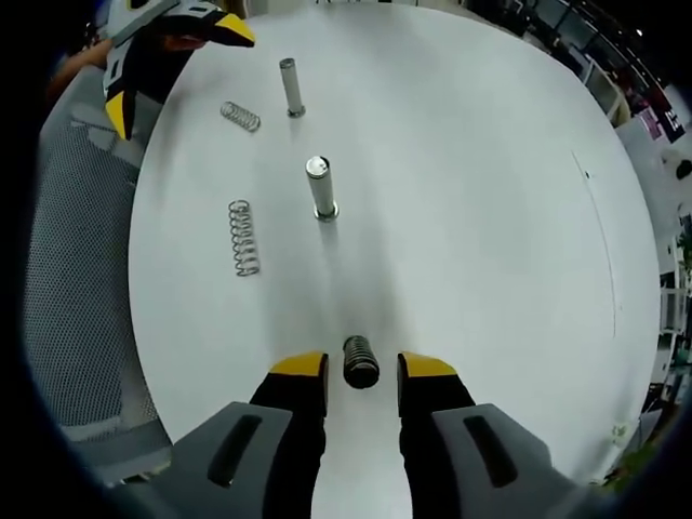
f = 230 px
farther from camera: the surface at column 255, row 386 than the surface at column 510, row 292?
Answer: no
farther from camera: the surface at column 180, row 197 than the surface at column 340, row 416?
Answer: yes
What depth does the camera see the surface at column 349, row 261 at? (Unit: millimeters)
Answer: 151 mm
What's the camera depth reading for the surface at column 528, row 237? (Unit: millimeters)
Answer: 163 mm
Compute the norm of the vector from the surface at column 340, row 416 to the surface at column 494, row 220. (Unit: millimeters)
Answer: 192 mm
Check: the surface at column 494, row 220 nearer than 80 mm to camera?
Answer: no
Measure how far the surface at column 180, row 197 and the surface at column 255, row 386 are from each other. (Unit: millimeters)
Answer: 168 mm
